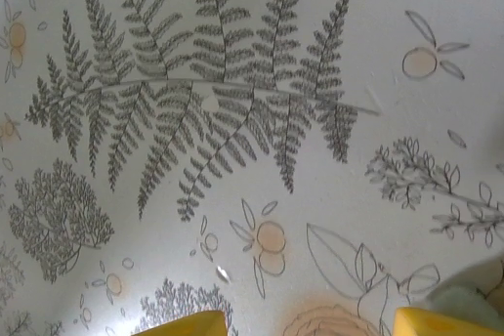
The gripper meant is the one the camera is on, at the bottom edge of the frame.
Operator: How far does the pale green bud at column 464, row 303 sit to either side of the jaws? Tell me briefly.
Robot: 3.9 cm right.
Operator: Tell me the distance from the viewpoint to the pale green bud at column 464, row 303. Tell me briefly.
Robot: 9.7 cm or so.
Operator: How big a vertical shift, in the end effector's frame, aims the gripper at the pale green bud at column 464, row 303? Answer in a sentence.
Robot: The pale green bud at column 464, row 303 is 0.3 cm up.
